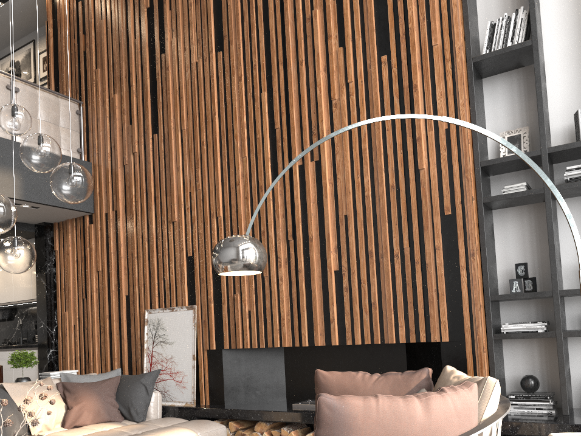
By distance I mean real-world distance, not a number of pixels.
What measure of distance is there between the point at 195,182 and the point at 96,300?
1.93 m

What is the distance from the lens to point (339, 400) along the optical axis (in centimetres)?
204

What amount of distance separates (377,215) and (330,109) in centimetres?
106

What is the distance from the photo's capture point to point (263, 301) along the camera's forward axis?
4.87 m

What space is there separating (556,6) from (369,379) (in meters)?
3.27

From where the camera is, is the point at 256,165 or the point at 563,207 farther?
the point at 256,165

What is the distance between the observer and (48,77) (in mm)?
7104

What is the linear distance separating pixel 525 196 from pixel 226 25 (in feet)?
10.9

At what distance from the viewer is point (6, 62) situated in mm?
8620

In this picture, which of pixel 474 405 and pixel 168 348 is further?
pixel 168 348

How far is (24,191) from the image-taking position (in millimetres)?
5616

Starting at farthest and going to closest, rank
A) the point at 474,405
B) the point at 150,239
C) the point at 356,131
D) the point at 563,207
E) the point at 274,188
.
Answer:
1. the point at 150,239
2. the point at 274,188
3. the point at 356,131
4. the point at 563,207
5. the point at 474,405

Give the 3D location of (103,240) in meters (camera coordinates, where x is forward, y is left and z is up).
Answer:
(6.15, 2.16, -0.26)

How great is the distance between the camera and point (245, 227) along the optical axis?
509 cm

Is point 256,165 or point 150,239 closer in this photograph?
point 256,165

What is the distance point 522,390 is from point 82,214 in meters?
5.05

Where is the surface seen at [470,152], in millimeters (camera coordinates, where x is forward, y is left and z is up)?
(4166, -1362, 484)

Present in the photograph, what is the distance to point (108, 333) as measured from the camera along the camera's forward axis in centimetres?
593

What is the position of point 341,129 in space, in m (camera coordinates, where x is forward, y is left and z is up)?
(3.14, -0.29, 0.49)

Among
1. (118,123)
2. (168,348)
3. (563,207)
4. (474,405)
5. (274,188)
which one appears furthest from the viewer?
(118,123)

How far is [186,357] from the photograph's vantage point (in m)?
5.16

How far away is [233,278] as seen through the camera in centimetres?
509

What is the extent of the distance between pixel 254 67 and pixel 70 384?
3465 mm
